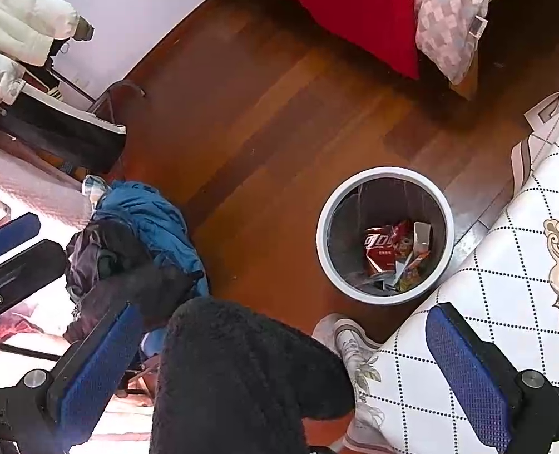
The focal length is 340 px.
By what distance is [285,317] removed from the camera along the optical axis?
899mm

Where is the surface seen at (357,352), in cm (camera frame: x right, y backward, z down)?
(10.5, -43.7, 17.1)

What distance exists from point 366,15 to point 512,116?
0.506 metres

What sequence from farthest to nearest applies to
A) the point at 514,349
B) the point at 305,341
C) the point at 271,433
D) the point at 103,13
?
the point at 103,13 > the point at 305,341 > the point at 271,433 > the point at 514,349

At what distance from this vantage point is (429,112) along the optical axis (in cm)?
89.6

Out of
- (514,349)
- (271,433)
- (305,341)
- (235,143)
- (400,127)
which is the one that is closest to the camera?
(514,349)

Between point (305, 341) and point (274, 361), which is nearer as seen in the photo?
point (274, 361)

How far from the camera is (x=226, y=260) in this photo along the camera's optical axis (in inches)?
40.69

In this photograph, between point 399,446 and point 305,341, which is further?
point 305,341

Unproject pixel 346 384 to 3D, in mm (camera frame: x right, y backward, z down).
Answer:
(119, -562, 284)

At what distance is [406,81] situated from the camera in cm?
95.8

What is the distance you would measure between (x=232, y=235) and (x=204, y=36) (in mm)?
1114

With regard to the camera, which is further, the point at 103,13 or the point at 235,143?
the point at 103,13

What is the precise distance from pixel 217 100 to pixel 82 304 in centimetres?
92.2

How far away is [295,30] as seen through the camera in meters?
1.245

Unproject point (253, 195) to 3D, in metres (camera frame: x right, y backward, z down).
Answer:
(-0.080, -1.067, -0.099)

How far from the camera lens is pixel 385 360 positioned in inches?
14.15

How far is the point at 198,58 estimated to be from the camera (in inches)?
57.79

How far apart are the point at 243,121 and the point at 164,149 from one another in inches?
14.91

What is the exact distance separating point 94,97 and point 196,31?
671 millimetres

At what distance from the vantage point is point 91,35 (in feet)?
3.494

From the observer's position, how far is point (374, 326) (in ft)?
2.600

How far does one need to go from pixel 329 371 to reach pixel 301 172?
2.073ft
